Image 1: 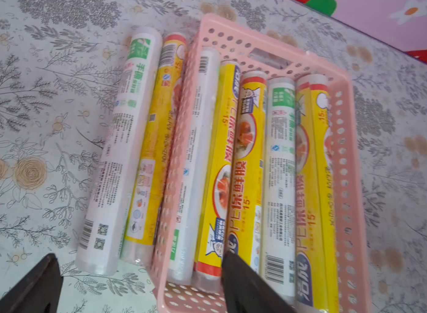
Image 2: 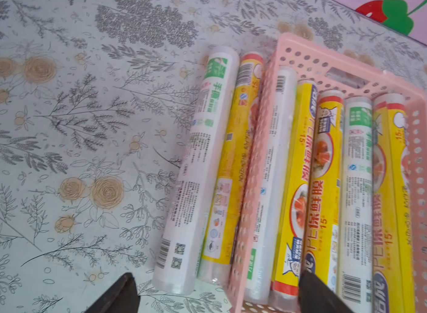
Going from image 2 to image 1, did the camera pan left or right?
Right.
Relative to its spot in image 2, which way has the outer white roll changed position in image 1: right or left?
Left.
